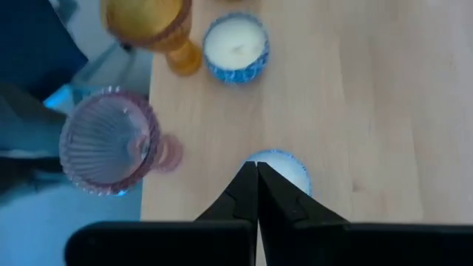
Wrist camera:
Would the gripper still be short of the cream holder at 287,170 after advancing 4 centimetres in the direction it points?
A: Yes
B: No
A
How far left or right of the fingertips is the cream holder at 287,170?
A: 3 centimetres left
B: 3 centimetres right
B
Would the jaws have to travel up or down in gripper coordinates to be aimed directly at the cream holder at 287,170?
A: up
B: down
B
